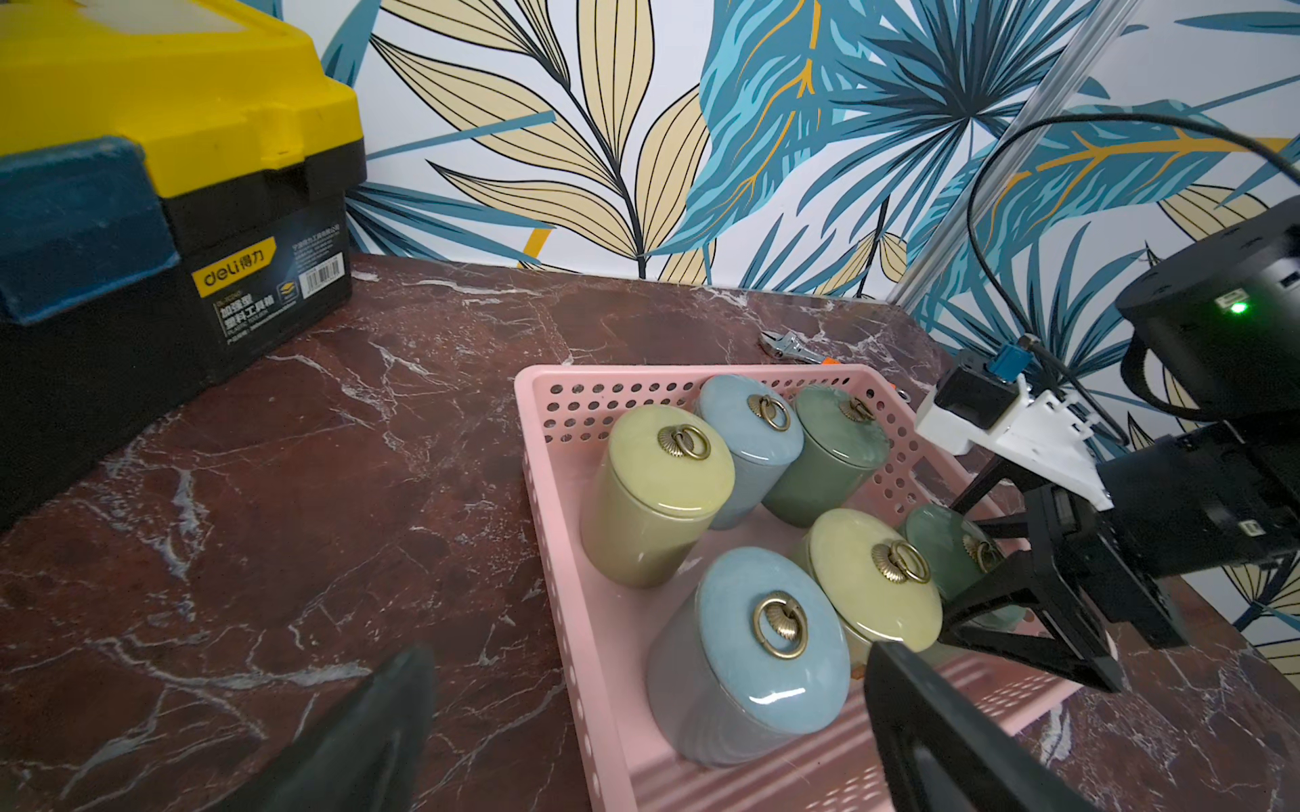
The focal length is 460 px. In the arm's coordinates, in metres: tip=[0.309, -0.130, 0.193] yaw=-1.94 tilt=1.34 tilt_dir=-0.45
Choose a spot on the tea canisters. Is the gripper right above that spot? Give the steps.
Tea canisters: at (767, 676)
Spot straight below the gripper: below the image
Gap right in the image ≈ 0.083 m
Gap up in the image ≈ 0.037 m
Image right, in the arm's axes = (cos(yaw), sin(yaw)) = (cos(-1.94), sin(-1.94)) = (-0.361, -0.933)
Image up, in the arm's axes = (-sin(yaw), cos(yaw)) = (0.933, -0.361)
Move = gap right × image right + gap up × image up = 0.083 × (-0.361, -0.933) + 0.037 × (0.933, -0.361) = (0.005, -0.091) m
Target = tip + move = (0.309, -0.130) + (0.005, -0.091) = (0.314, -0.221) m
Length of the move = √(0.005² + (-0.091)²) = 0.091 m
Lined up (within 0.02 m)? 0.091 ≥ 0.02, so no
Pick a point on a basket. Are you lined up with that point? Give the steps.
Basket: at (564, 399)
Spot straight below the gripper: below the image
Gap right in the image ≈ -0.021 m
Gap up in the image ≈ 0.199 m
Image right, in the arm's axes = (cos(yaw), sin(yaw)) = (cos(-1.94), sin(-1.94)) = (-0.361, -0.933)
Image up, in the arm's axes = (-sin(yaw), cos(yaw)) = (0.933, -0.361)
Move = gap right × image right + gap up × image up = -0.021 × (-0.361, -0.933) + 0.199 × (0.933, -0.361) = (0.193, -0.052) m
Target = tip + move = (0.309, -0.130) + (0.193, -0.052) = (0.502, -0.182) m
Length of the move = √(0.193² + (-0.052)²) = 0.200 m
Lined up (within 0.02 m)? 0.200 ≥ 0.02, so no
